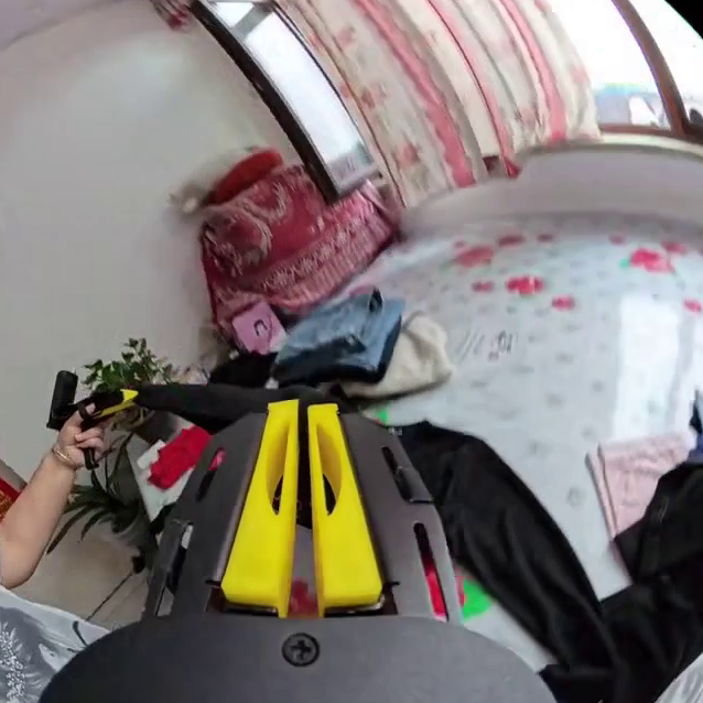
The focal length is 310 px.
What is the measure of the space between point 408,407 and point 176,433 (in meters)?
0.966

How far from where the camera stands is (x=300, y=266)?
59.97 inches

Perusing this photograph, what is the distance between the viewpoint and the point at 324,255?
160.5cm

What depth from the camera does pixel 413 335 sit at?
0.947 metres

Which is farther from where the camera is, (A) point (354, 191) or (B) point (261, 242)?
(A) point (354, 191)

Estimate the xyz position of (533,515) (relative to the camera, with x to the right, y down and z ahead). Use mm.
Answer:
(335, 262, 451)

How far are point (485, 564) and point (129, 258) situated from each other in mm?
1944

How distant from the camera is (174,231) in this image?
5.068ft

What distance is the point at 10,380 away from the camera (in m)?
0.975

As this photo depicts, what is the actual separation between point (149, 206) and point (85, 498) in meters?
1.636

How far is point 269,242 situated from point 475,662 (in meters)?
1.557

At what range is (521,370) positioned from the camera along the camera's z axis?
0.750 meters

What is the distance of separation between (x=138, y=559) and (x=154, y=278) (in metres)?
1.696

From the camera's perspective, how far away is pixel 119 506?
47.61 inches

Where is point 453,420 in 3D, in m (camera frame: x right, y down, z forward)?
(0.245, 0.153, 0.710)

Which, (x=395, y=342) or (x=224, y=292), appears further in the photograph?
(x=224, y=292)

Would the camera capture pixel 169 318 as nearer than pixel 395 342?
No

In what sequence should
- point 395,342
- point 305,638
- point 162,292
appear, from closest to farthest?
point 305,638
point 395,342
point 162,292

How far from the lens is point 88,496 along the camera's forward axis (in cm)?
105.8

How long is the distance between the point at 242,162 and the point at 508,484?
1764 millimetres

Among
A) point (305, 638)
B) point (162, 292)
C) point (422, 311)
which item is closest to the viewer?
point (305, 638)

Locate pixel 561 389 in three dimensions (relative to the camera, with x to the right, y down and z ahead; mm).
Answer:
(498, 65, 650)

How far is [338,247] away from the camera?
1664mm
